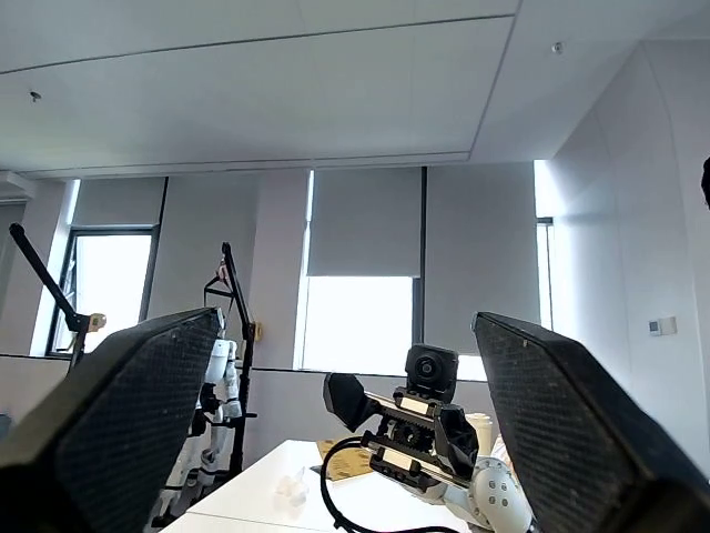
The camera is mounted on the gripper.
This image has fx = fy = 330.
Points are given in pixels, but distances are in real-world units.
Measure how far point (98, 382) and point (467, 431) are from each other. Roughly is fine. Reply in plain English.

21 cm

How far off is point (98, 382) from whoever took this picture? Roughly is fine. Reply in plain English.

About 5 cm.

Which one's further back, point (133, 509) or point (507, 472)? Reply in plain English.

Looks like point (507, 472).

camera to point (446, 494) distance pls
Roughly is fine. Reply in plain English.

It's roughly 29 cm from the lens.

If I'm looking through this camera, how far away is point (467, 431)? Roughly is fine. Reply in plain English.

About 21 cm.

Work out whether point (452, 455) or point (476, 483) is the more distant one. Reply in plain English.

Point (476, 483) is deeper.

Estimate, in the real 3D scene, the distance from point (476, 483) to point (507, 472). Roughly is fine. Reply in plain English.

Estimated: 3 cm.

